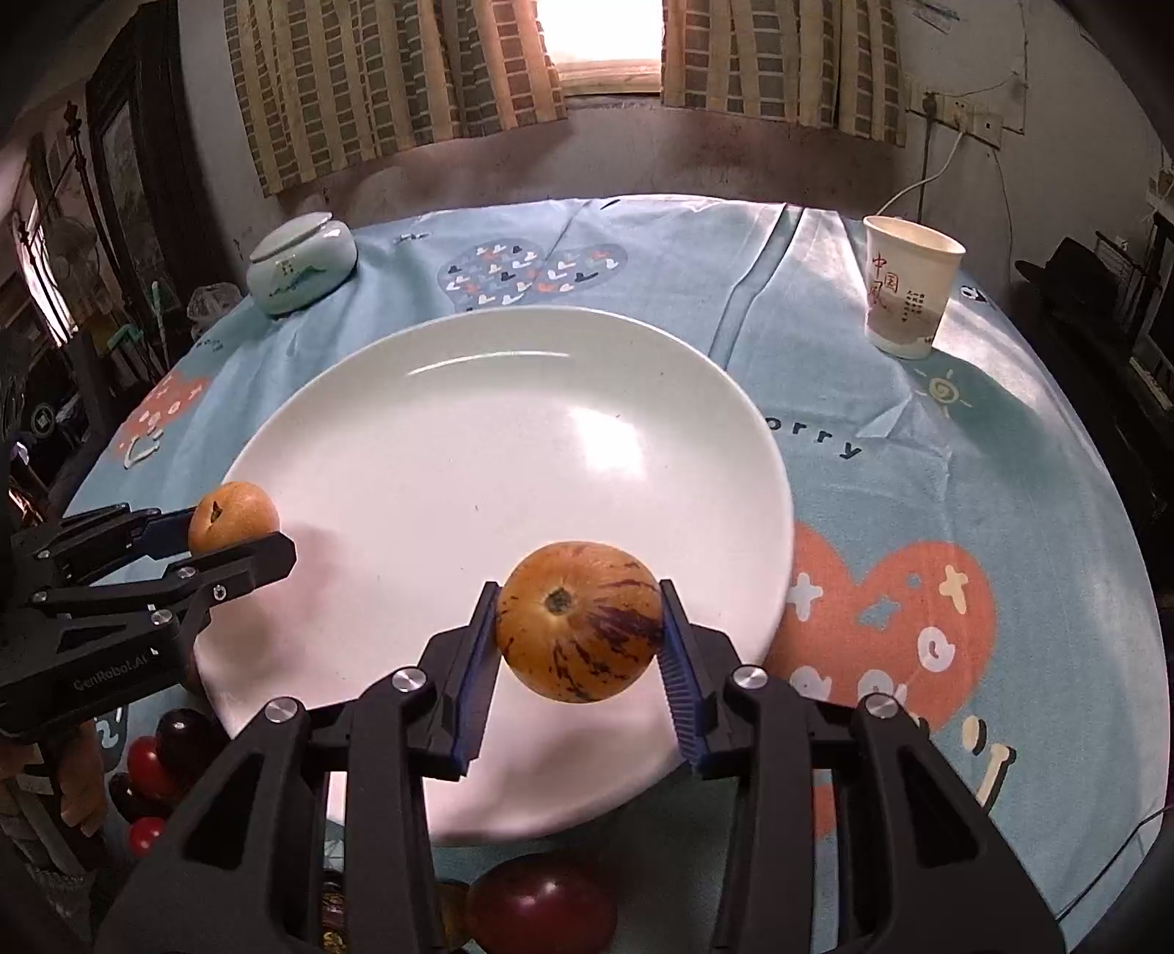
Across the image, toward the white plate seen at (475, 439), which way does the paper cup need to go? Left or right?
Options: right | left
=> left
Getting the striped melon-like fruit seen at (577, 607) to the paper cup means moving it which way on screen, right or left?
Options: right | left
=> right
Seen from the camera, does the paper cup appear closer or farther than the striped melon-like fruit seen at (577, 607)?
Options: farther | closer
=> farther
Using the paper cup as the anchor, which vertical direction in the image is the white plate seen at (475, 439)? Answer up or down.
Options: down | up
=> down
